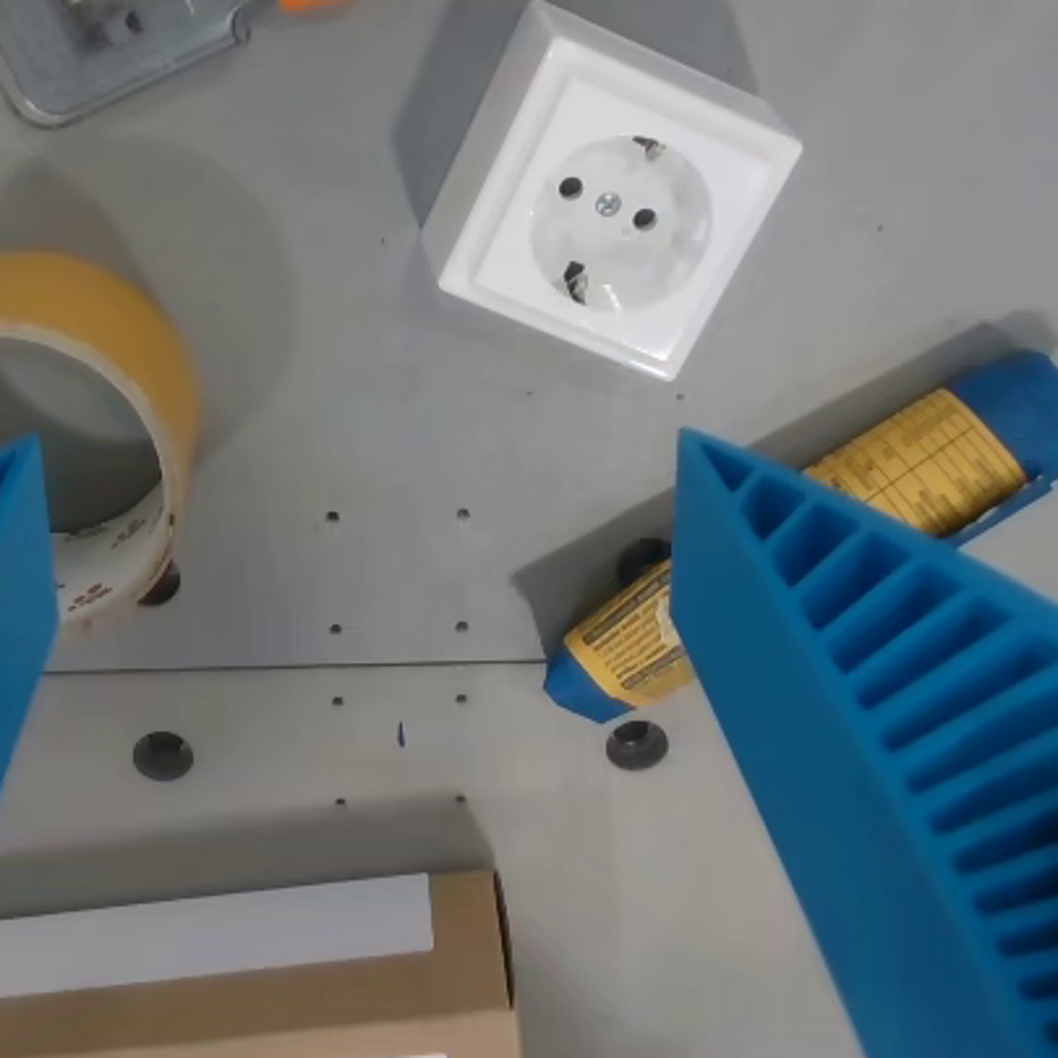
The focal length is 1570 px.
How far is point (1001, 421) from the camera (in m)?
0.399
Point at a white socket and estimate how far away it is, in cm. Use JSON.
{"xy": [617, 176], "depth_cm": 35.9}
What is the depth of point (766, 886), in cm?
49.4
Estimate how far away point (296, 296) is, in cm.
40.7
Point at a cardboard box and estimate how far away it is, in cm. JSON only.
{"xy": [432, 1009], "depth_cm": 43.4}
